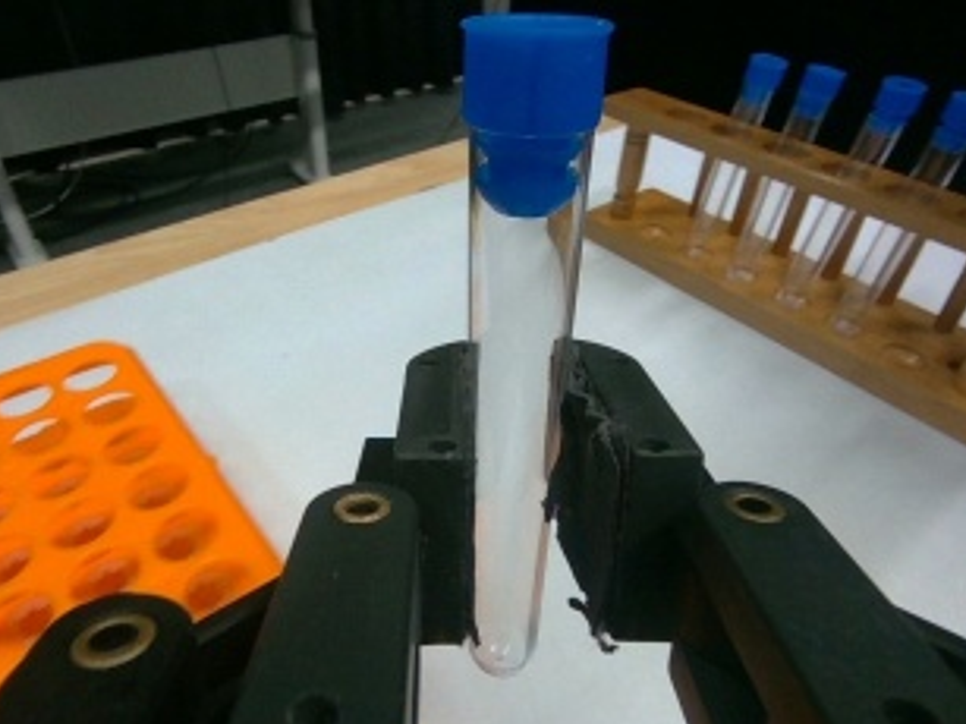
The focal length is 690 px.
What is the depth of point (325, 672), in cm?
5.2
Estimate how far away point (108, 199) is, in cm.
183.5
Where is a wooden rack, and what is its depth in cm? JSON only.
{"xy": [951, 373], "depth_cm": 31.2}
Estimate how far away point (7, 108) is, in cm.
142.2
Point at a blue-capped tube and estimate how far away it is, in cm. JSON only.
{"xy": [766, 70], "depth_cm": 31.6}
